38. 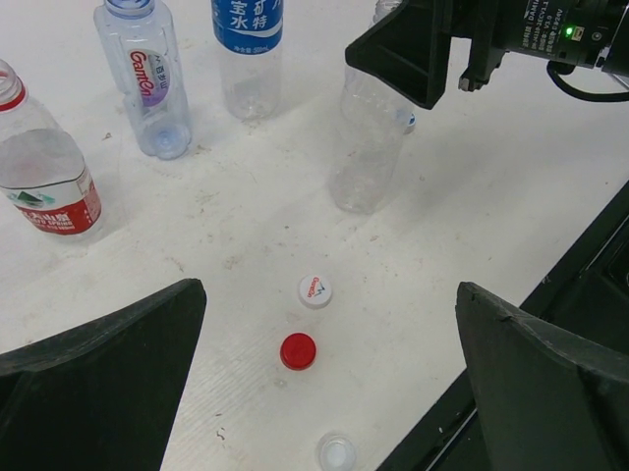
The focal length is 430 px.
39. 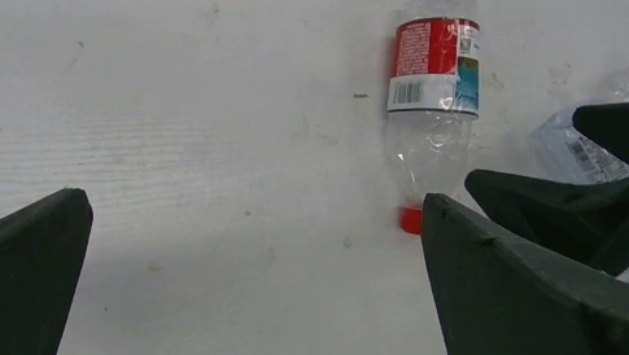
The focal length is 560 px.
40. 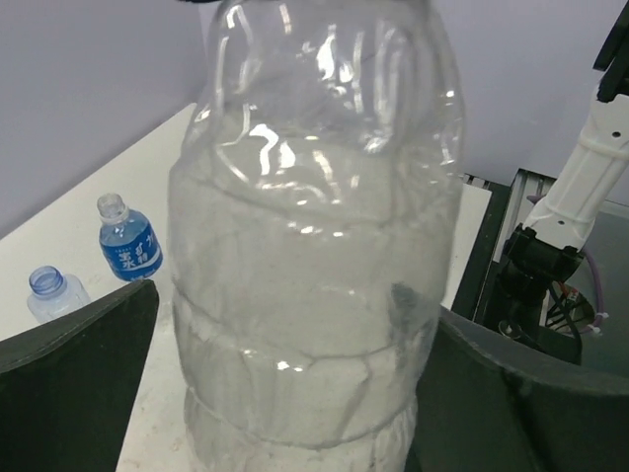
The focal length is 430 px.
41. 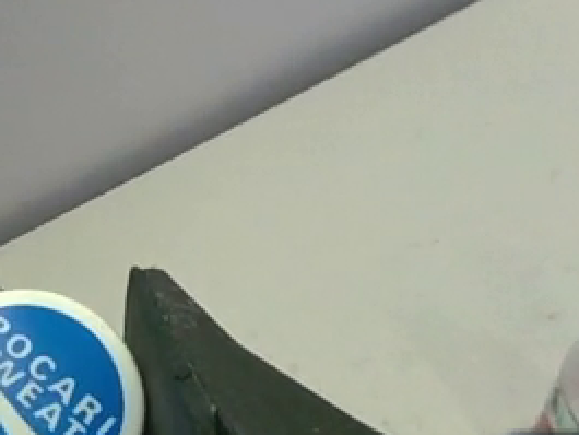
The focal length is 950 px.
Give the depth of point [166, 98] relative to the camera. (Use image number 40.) 94.6 cm
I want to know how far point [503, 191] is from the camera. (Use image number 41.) 81.3 cm
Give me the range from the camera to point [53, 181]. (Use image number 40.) 75.5 cm
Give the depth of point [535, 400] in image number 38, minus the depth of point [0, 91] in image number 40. -52.9 cm
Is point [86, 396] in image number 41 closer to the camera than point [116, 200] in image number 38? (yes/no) yes
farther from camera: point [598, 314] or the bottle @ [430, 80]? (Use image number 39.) the bottle @ [430, 80]
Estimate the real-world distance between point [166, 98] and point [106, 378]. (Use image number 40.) 95.3 cm
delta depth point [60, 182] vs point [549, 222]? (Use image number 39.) 8.3 cm
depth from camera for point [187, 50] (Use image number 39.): 38.2 cm
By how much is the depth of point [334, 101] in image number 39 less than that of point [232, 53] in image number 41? 39.4 cm
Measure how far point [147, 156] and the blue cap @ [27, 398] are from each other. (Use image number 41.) 72.9 cm
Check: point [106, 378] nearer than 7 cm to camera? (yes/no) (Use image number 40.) no
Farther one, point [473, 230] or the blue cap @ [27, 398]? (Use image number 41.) point [473, 230]
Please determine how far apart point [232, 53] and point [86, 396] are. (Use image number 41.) 71.7 cm
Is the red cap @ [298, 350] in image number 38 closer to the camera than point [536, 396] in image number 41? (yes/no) yes
